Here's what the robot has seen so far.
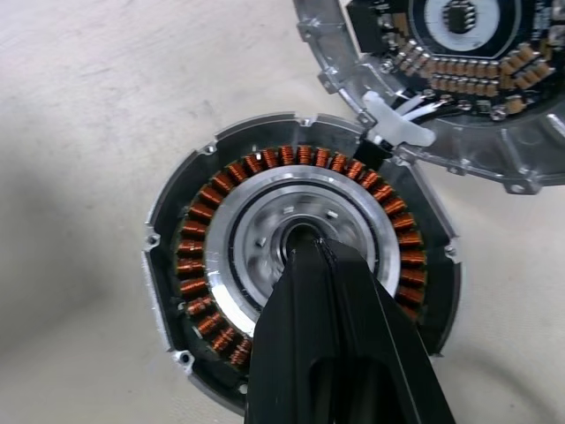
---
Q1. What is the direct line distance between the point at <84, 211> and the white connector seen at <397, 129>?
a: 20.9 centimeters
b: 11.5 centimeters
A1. b

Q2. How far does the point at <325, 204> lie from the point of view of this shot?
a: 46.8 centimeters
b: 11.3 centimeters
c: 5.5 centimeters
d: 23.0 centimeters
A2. b

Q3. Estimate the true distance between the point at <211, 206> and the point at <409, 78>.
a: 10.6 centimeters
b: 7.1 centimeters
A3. b

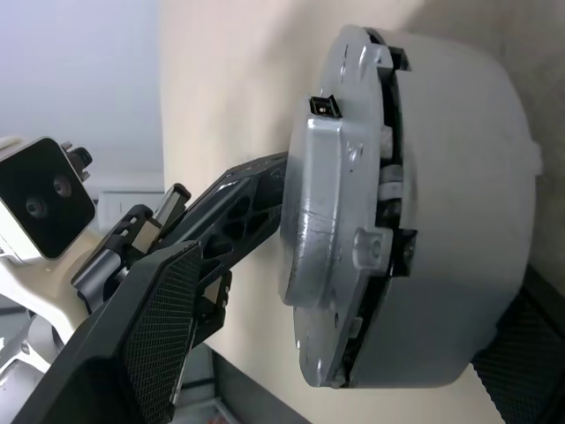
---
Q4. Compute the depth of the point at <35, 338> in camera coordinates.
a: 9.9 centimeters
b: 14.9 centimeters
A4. b

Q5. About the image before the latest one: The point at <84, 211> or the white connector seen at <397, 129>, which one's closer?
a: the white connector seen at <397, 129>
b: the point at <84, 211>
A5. a

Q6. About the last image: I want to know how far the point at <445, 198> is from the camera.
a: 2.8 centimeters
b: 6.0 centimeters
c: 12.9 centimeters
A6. b

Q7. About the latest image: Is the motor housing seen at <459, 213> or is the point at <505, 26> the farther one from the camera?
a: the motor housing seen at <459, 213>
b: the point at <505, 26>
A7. b

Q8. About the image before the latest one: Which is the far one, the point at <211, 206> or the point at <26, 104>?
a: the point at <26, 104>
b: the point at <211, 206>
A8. a

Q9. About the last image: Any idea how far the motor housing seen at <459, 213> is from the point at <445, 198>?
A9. 0.4 centimeters

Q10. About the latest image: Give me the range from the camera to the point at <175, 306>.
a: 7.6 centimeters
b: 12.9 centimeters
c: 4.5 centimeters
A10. a

